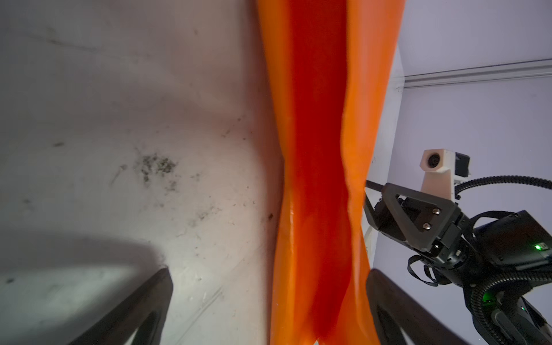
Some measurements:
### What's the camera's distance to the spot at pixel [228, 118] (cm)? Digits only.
11.7

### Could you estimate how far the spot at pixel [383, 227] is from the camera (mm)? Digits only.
293

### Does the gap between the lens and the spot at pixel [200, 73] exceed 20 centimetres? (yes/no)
no

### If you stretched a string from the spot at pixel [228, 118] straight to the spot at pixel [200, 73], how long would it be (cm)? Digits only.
2.7

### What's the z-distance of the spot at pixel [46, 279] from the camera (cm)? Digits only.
6.8

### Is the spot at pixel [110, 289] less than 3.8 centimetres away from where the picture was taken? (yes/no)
no

